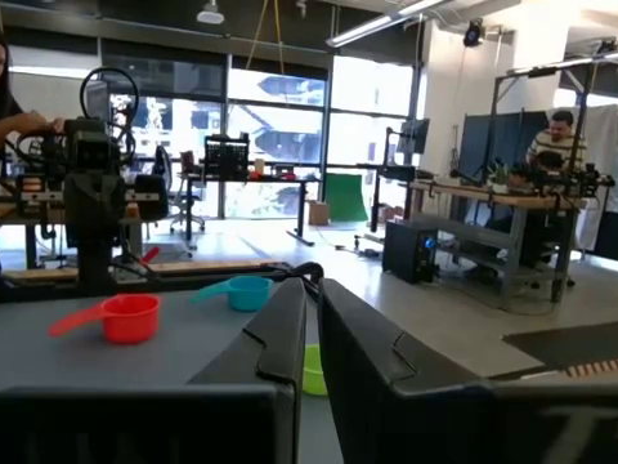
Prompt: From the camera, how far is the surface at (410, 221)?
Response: 360.5 centimeters.

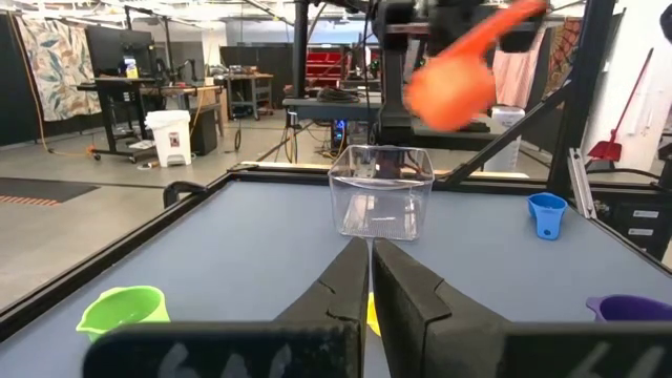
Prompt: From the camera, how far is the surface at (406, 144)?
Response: 72.5 centimeters.

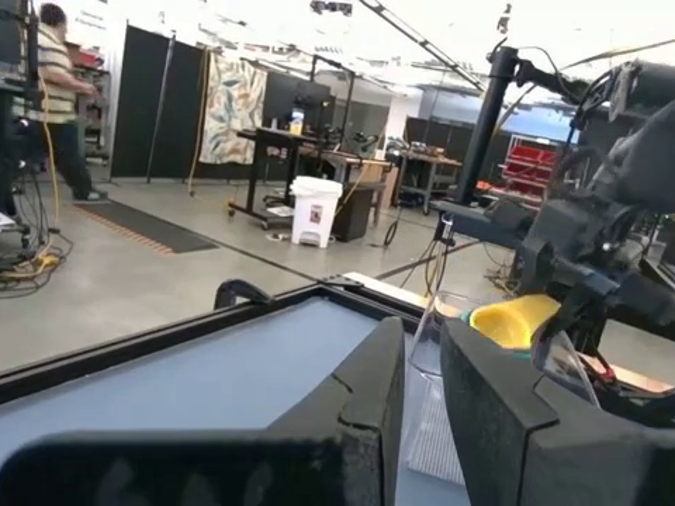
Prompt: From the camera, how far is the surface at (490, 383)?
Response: 7.0 centimeters.

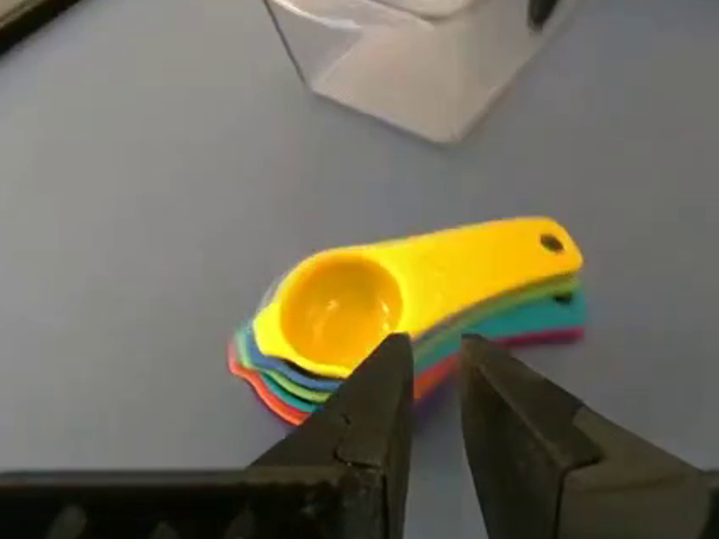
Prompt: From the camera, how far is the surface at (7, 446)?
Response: 30.7 centimeters.

